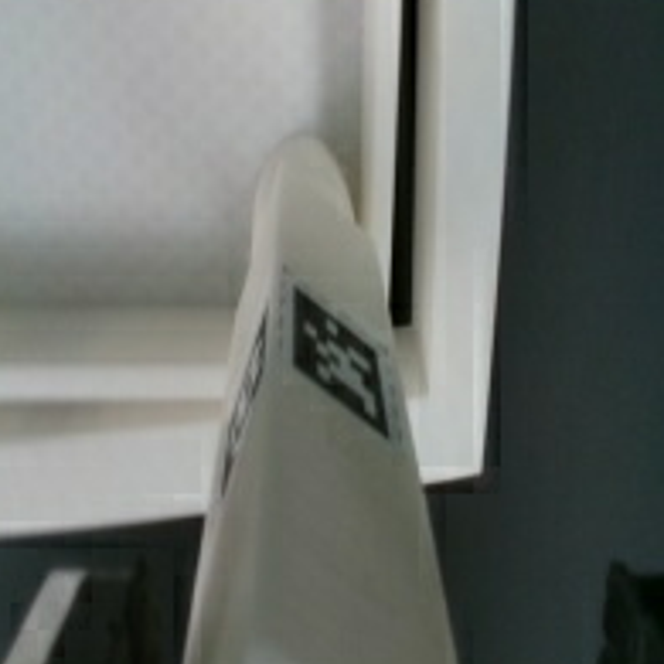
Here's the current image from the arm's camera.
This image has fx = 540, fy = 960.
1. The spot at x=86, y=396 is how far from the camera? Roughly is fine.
about 17 centimetres
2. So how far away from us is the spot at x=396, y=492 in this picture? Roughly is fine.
about 9 centimetres
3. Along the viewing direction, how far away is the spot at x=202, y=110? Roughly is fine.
about 17 centimetres
